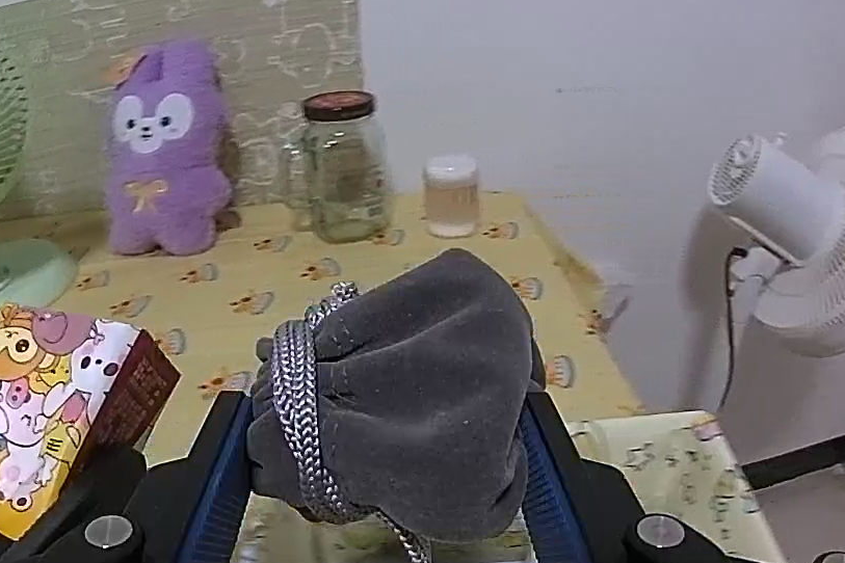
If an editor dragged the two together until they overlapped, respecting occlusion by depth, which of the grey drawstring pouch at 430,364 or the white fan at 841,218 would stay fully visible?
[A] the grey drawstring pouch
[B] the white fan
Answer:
A
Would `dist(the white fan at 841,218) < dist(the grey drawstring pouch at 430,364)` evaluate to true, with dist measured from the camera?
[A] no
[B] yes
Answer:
A
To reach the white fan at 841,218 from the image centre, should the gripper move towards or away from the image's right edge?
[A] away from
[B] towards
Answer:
B
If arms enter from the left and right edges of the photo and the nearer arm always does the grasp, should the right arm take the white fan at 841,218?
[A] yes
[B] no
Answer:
A
